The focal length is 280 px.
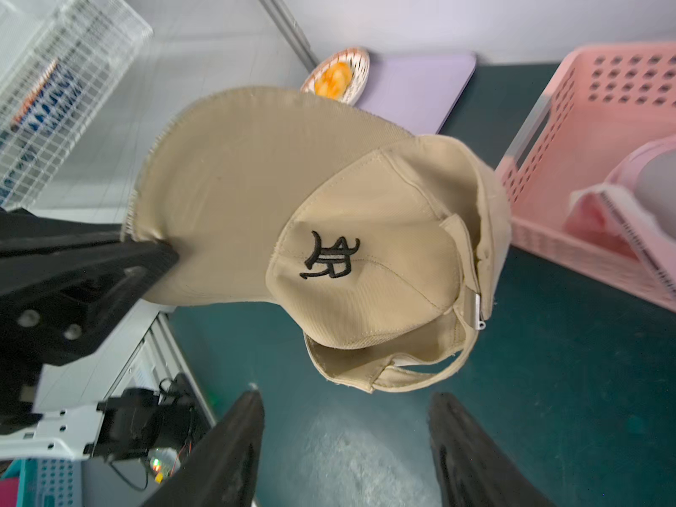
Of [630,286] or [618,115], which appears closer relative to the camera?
[630,286]

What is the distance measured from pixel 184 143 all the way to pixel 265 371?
415 millimetres

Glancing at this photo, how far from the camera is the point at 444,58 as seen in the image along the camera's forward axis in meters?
0.529

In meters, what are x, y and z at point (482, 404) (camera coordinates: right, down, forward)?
(0.154, 0.150, 0.305)

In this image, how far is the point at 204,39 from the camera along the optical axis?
1.876 ft

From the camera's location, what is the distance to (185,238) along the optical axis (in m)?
0.157

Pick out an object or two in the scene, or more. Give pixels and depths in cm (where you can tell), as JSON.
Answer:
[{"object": "stitched logo", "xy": [331, 261], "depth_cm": 19.8}, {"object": "back strap", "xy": [405, 381]}, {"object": "brim", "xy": [232, 184], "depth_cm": 15.3}, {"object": "pink basket", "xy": [628, 88], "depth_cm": 31.1}, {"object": "tan cap", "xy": [377, 211], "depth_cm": 18.4}, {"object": "soft crown", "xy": [372, 271], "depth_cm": 21.2}]

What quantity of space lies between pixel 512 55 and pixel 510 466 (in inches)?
23.55

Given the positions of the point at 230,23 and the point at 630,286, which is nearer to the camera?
the point at 630,286

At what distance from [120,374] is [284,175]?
0.806 meters

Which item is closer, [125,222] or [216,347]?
[125,222]

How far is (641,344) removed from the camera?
260 mm

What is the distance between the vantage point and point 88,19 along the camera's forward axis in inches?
15.12

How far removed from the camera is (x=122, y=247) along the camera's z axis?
0.140 meters

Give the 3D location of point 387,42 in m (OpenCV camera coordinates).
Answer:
(0.103, -0.408, 0.578)

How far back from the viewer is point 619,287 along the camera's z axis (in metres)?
0.282

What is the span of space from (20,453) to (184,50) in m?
0.643

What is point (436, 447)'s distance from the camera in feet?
0.277
